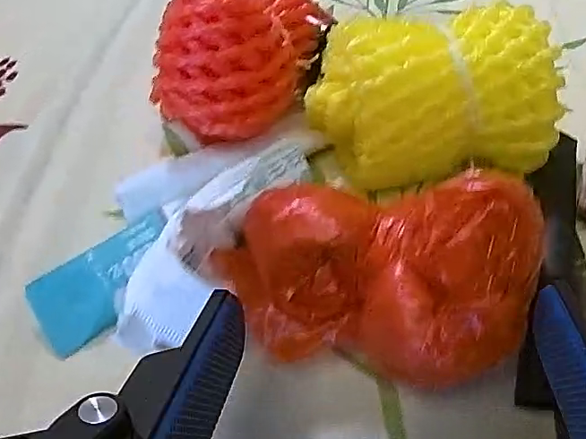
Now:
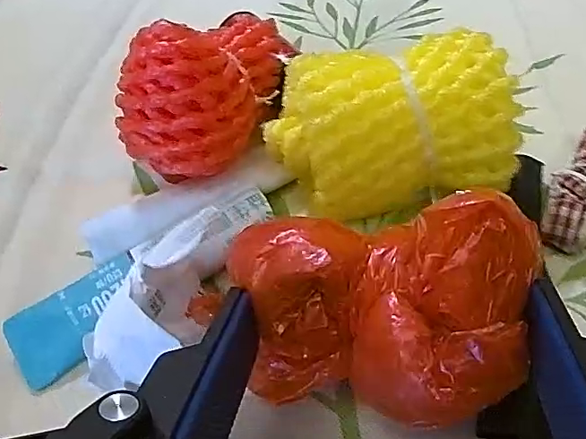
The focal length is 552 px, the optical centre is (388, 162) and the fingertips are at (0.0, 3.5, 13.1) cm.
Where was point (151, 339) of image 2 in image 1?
[190, 290]
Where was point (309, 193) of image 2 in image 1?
[349, 157]
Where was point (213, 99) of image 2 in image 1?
[259, 59]
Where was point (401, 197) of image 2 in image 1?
[442, 165]
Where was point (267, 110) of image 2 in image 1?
[305, 75]
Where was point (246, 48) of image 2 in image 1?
[288, 11]
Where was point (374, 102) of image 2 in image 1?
[424, 68]
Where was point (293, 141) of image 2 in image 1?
[338, 104]
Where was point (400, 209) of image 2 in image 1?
[436, 177]
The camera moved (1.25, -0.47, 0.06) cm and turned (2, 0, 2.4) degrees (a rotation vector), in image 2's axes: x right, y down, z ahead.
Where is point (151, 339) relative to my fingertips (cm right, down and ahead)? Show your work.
In image 1: (190, 290)
Lens distortion: too large to triangulate
Estimated depth ≈ 11.7 cm
Right of the camera ≈ -5.6 cm
Down from the camera ≈ 4.2 cm
From the fingertips = (right, down, depth) - fingertips = (-5.6, 4.2, 11.7) - (0.0, 3.5, 13.1) = (-5.6, 0.7, -1.4) cm
If I closed now, would that point be between the fingertips? no
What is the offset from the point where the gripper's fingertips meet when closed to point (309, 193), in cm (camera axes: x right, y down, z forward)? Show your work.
In image 1: (349, 157)
Lens distortion: small
Corrected for the turn = (349, 157) rotated by (-2, 0, -2.4) degrees = (349, 178)
Shift in x = 349 - 309 = 40 px
Pixels from centre = 349 - 388 = -39 px
Depth = (focal length · move right - pixels from centre · move ahead) / shift = (552 · 1.25 - (-39) · 0.06) / 40 = (690 - (-2.34)) / 40 = 692.34 / 40 = 17.3 cm
Right of the camera = (x - centre x) · depth / focal length = (309 - 388) · 17.3 / 552 = -2.5 cm
Down from the camera = (y - centre y) · depth / focal length = (193 - 162) · 17.3 / 552 = 1.0 cm
From the fingertips = (right, down, depth) - fingertips = (-2.5, 1.0, 17.3) - (0.0, 3.5, 13.1) = (-2.5, -2.5, 4.2) cm
If I closed now, would that point be between the fingertips? no
